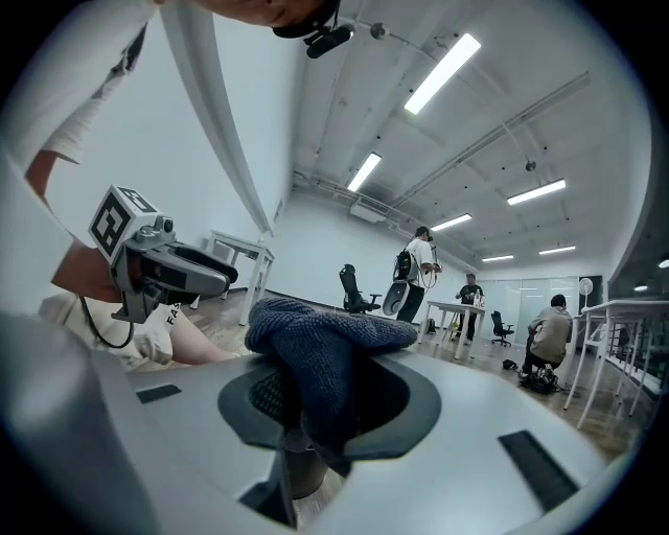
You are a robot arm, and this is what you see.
| closer one (the spot at pixel (312, 146), the spot at pixel (400, 352)) | spot at pixel (400, 352) |
| dist the spot at pixel (256, 199) to the spot at pixel (280, 175) (metres) | 0.9 |
| the spot at pixel (256, 199) camera distance (metres) | 2.1 |
| the spot at pixel (212, 354) z-depth (metres) | 0.4 |
| the spot at pixel (421, 265) distance to camera (metres) | 1.8 |
| closer to camera (the spot at pixel (411, 176) vs the spot at pixel (280, 175)) | spot at pixel (280, 175) |
| the spot at pixel (212, 354) to the spot at pixel (400, 352) straight line (metres) | 0.7 |
